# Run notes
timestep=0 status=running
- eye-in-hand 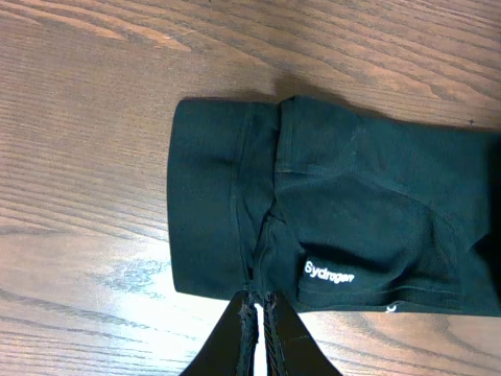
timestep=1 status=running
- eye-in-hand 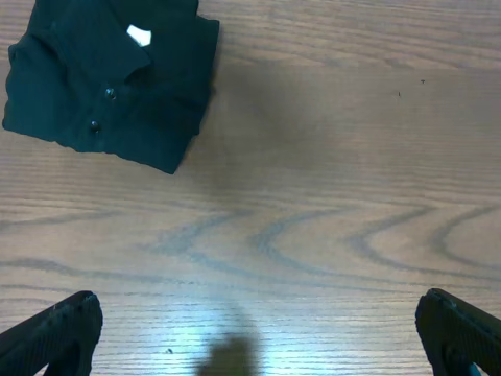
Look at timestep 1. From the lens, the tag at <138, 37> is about 383mm away.
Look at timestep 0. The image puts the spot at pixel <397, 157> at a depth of 320mm.
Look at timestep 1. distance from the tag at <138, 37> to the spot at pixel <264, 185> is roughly 218mm
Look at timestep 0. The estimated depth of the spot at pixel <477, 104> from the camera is 341mm.
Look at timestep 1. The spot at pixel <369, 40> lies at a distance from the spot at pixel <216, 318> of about 387mm.
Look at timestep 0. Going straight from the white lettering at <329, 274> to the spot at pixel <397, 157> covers 129mm.
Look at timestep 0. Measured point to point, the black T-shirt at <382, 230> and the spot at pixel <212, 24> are 254mm apart.
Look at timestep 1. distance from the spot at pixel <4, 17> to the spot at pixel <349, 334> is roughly 544mm
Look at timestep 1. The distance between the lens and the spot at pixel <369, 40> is 432mm.
